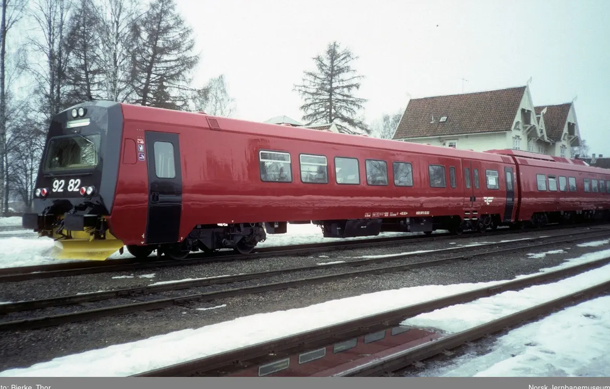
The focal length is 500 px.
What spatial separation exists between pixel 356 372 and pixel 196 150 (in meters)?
7.05

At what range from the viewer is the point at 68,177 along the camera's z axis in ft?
30.6

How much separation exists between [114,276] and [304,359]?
17.8ft

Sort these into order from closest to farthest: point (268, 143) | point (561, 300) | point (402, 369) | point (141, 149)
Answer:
point (402, 369)
point (561, 300)
point (141, 149)
point (268, 143)

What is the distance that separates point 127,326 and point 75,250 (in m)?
3.81

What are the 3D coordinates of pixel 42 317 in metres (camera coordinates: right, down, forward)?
(-2.97, 1.39, 5.62)

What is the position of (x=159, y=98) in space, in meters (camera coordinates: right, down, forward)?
(-7.27, -4.78, 24.91)

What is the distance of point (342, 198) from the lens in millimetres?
13265

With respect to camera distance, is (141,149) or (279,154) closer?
(141,149)

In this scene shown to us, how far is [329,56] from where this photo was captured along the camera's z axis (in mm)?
49116

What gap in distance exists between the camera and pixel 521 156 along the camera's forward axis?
22488mm

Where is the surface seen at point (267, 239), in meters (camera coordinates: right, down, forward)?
(-1.19, 1.41, 15.76)

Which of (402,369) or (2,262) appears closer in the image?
(402,369)

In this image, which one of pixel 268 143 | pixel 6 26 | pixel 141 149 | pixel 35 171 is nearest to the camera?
pixel 141 149

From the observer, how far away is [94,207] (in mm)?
8675

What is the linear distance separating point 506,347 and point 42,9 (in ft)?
89.1

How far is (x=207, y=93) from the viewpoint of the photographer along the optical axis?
26.4 metres

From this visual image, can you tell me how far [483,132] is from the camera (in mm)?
39600

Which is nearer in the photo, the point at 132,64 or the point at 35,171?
the point at 132,64

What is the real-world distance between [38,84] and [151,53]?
562cm

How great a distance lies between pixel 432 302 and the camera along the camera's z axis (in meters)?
6.40

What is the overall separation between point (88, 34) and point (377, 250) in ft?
60.2

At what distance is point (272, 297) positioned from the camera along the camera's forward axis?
723 cm
